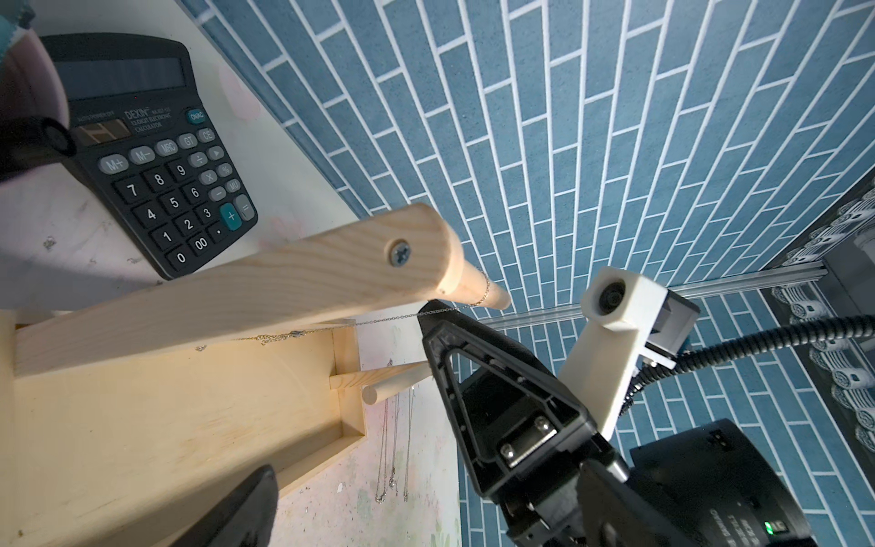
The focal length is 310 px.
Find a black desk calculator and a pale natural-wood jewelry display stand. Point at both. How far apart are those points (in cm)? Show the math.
Black desk calculator: at (153, 162), depth ≈ 22.9 cm
Pale natural-wood jewelry display stand: at (138, 422), depth ≈ 21.0 cm
Difference in the image plane ≈ 17.5 cm
Depth difference = 22.9 − 21.0 = 1.9 cm
Distance = √(difference in the image plane² + depth difference²) = √(17.5² + 1.9²) = 17.6 cm
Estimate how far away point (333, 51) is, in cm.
33.1
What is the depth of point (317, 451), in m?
0.362
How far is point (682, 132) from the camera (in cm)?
44.0
